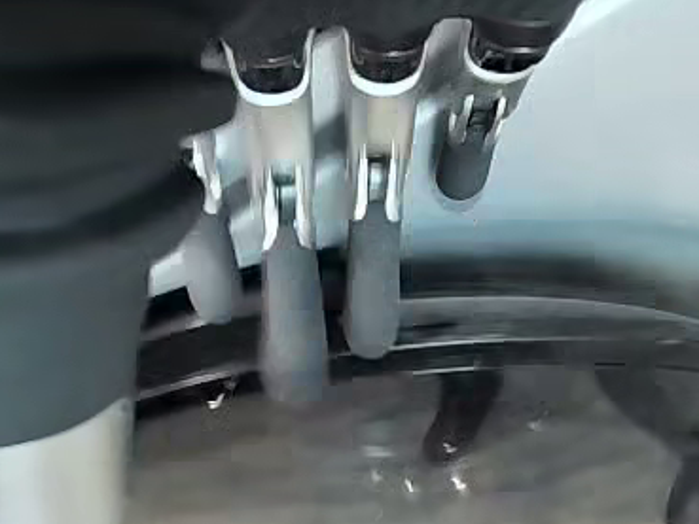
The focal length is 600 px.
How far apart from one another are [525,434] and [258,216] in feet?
0.427

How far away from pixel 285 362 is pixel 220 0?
0.106 metres

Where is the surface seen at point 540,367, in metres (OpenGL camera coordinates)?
(0.060, -0.034, -0.189)

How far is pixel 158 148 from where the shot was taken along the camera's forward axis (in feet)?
0.203

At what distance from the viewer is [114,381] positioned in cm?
6.8

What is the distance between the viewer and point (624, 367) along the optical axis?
199mm

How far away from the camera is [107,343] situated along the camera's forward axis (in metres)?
0.065

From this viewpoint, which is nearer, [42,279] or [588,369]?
[42,279]

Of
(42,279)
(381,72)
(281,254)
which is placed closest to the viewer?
(42,279)

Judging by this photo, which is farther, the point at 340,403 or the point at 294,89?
the point at 340,403

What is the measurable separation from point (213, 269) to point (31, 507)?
97mm

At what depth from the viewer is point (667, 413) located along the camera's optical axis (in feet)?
0.700

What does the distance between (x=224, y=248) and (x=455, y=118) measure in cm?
6.7

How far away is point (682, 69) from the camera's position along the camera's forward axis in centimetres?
15.3

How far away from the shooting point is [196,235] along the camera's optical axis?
5.98 inches

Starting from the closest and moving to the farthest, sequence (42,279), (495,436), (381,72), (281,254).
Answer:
(42,279) < (381,72) < (281,254) < (495,436)

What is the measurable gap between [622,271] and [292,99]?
13.8cm

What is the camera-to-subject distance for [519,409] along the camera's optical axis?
201 millimetres

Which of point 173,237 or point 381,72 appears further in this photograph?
point 381,72

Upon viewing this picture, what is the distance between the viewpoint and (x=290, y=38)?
100mm

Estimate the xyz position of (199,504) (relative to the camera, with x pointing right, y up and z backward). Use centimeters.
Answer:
(-6.6, -10.7, -25.1)

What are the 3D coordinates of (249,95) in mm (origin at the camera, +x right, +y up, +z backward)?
(-19, 30, -115)

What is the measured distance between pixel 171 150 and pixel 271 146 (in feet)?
0.200
